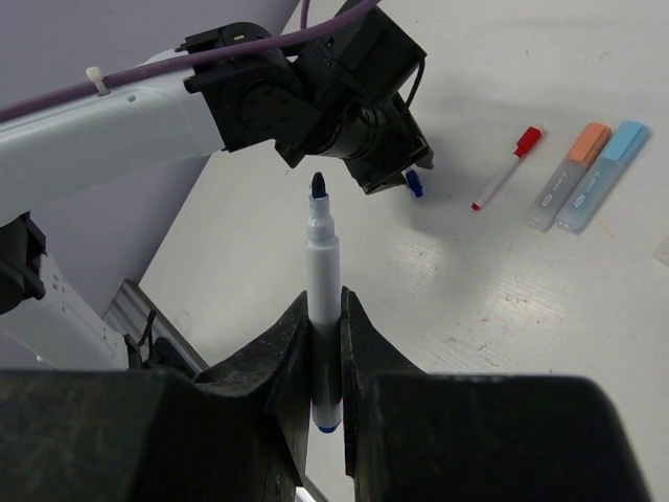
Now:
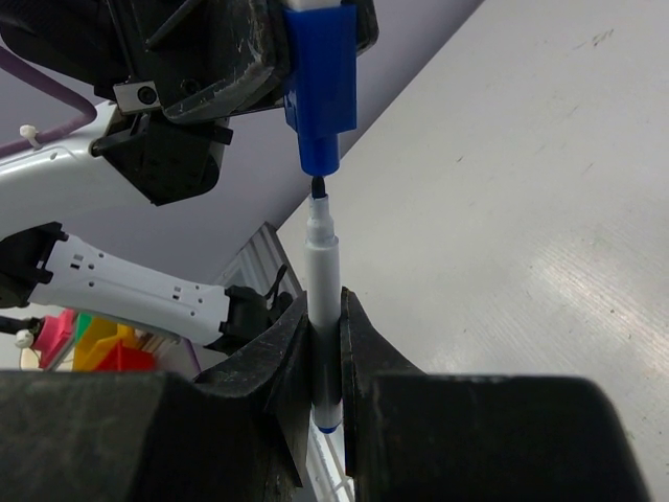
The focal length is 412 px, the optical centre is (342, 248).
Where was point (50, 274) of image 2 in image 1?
moved
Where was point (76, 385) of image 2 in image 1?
on the gripper
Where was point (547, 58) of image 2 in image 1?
hidden
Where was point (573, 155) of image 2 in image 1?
hidden
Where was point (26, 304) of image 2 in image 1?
moved
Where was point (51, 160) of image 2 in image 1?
moved
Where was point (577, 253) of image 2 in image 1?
[388, 219]
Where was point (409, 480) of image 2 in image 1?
on the gripper
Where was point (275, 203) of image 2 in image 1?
[130, 257]
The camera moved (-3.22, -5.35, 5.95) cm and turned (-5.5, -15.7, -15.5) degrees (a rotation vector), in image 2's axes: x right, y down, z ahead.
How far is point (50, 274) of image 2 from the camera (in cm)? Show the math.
Same point in image 1: it moved, so can't triangulate
Depth ≈ 39.1 cm
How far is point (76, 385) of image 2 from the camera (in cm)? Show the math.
Same point in image 1: it moves with the camera, so can't triangulate
Depth ≈ 3.3 cm
